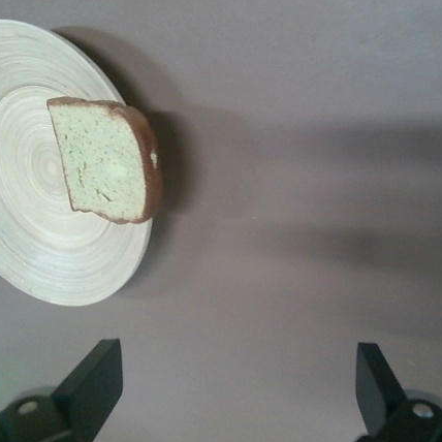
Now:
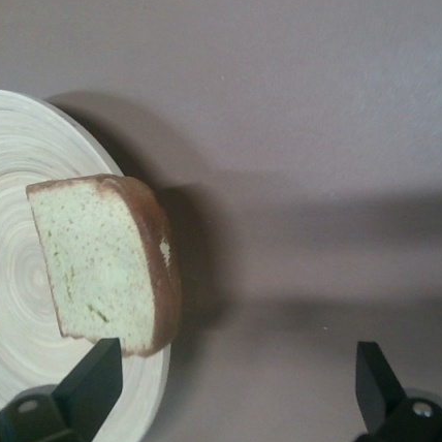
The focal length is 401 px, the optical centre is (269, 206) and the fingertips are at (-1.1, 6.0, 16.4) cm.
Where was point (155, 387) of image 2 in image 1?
[140, 245]
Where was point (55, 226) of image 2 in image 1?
[71, 132]
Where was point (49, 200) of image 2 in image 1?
[67, 114]
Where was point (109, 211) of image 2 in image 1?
[117, 129]
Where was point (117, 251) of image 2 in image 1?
[121, 155]
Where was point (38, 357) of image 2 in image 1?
[51, 225]
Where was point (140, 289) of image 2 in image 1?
[137, 181]
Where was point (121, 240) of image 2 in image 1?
[124, 148]
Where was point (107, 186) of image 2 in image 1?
[117, 112]
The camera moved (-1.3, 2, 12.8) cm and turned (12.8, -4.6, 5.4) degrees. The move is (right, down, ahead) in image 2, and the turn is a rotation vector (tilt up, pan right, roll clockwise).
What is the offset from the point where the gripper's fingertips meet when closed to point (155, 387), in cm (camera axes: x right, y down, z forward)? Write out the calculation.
Match in image 1: (140, 245)
Lens distortion: small
Without the rotation = (140, 245) rotated by (-12.8, 4.6, -5.4) degrees = (178, 348)
Shift in y = 348 − 387 = -39 px
Pixels from centre = 348 − 206 = 142 px
Depth = (focal length × move down − pixels from centre × move ahead) / shift = (401 × 2 − 142 × 12.8) / (-39) = (802 − 1817.6) / (-39) = -1015.6 / (-39) = 26.0 cm
Right of the camera ≈ -7.4 cm
Down from the camera ≈ 11.9 cm
Offset = (right, down, depth) − fingertips = (-7.4, 11.9, 26.0) − (-1.1, 6.0, 16.4) = (-6.3, 5.9, 9.6) cm
Between the fingers? no
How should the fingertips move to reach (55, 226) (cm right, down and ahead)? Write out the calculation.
Match in image 1: (71, 132)
Lens distortion: small
Without the rotation = (71, 132) rotated by (-12.8, 4.6, -5.4) degrees = (110, 240)
Shift in x = 110 − 55 = 55 px
Pixels from centre = 110 − 269 = -159 px
Depth = (focal length × move right − pixels from centre × move ahead) / shift = (401 × (-1.3) − (-159) × 12.8) / 55 = (-521.3 − (-2035.2)) / 55 = 1513.9 / 55 = 27.5 cm
Right of the camera ≈ -14.8 cm
Down from the camera ≈ 1.4 cm
Offset = (right, down, depth) − fingertips = (-14.8, 1.4, 27.5) − (-1.1, 6.0, 16.4) = (-13.7, -4.6, 11.1) cm
Between the fingers? no
